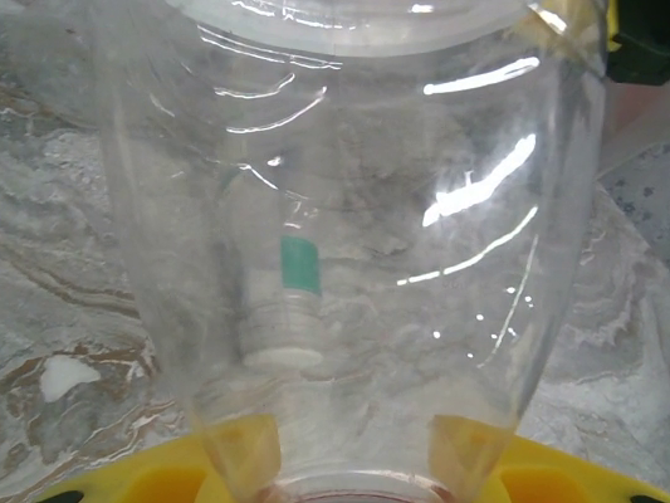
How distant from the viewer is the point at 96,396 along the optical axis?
0.681ft

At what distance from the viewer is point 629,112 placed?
0.404 m

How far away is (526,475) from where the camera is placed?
0.225ft

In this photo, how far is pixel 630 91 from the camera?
39.0 centimetres

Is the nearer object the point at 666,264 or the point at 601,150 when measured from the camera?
the point at 601,150

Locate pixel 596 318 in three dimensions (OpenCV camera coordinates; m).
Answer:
(0.231, 0.059, 0.427)

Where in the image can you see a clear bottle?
(341, 209)

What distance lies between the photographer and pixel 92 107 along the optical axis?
27.8cm

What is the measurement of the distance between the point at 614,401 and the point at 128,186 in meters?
0.382

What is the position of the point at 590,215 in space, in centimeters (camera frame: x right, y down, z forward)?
(27.0, -3.8, 51.3)

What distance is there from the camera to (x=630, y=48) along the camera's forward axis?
0.143 metres

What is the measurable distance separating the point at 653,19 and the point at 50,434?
254 millimetres

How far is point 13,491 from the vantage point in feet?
0.587

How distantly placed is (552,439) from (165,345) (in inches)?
10.25

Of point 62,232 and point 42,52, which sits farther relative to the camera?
point 42,52

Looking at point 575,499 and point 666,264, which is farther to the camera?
point 666,264

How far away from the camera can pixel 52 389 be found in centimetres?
20.1

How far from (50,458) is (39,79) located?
198mm
